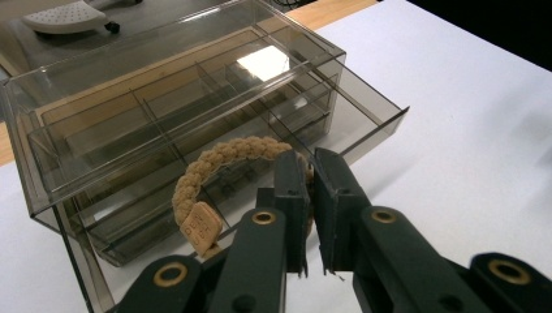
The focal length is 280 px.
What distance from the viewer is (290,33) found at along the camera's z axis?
26.3 cm

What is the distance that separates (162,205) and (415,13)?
494mm

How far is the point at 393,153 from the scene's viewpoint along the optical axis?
301 millimetres

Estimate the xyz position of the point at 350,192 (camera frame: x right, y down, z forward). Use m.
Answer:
(0.021, 0.010, 0.078)

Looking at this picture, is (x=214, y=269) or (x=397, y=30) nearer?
(x=214, y=269)

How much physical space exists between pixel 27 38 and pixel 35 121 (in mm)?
1922

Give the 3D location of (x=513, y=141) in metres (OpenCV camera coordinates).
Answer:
(0.263, -0.017, 0.310)

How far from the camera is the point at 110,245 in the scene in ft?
0.66

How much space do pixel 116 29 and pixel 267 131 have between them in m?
1.74

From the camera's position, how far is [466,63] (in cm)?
39.1

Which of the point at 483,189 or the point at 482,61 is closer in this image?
the point at 483,189

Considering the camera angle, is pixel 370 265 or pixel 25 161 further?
pixel 25 161

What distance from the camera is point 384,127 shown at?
0.641 ft

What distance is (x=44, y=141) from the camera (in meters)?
0.20

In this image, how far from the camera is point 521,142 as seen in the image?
1.014ft

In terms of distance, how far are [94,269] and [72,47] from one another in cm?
181.1

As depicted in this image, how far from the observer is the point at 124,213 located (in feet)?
0.62
